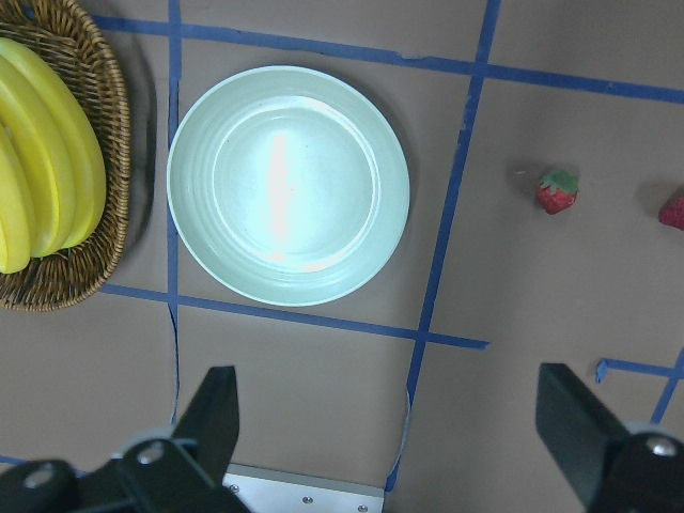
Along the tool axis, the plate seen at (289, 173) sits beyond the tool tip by 0.268 metres.
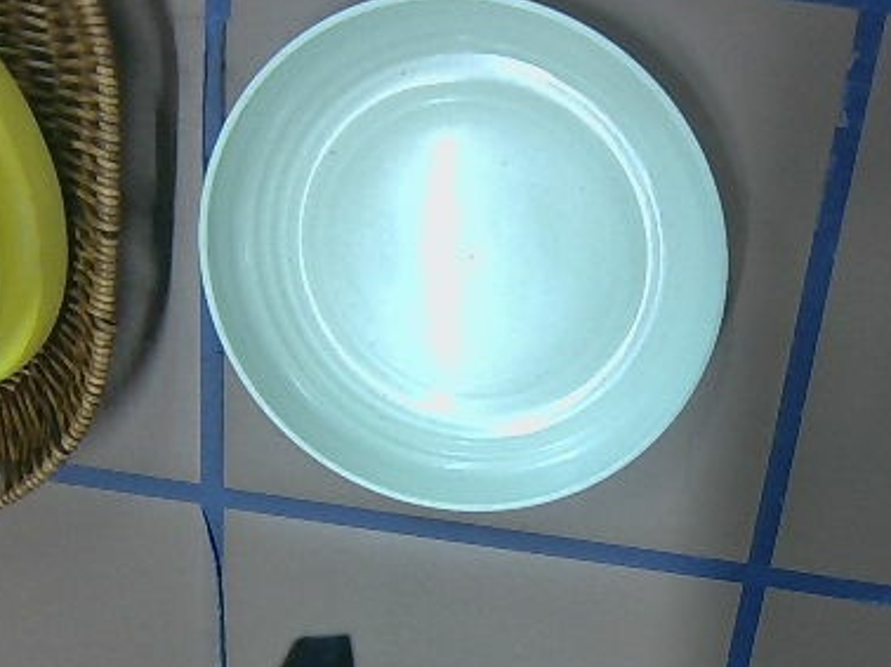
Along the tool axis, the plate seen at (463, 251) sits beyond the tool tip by 0.275 metres.
